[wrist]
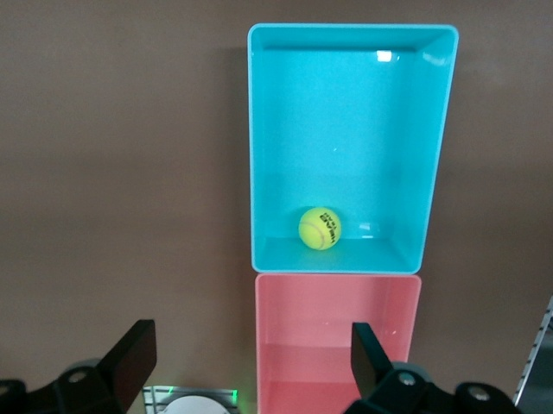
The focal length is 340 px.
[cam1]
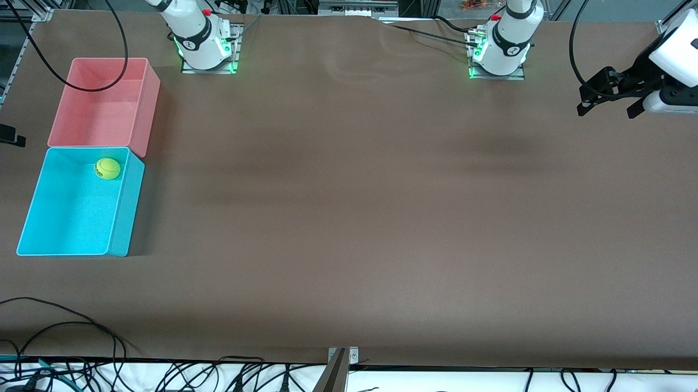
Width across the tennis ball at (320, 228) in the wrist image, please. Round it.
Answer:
To fit around the tennis ball at (320, 228) in the wrist image, the fingers should spread 7 cm.
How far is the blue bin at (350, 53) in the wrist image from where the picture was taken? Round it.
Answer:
Looking through the camera, the blue bin at (350, 53) in the wrist image is about 48 cm away.
